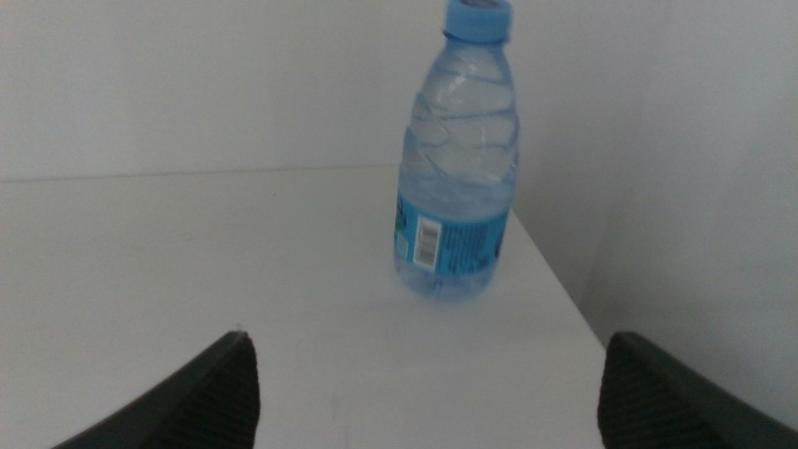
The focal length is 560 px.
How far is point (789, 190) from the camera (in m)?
0.347
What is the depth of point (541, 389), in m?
0.289
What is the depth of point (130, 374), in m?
0.273
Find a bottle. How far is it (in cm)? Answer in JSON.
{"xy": [430, 248], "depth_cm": 30.8}
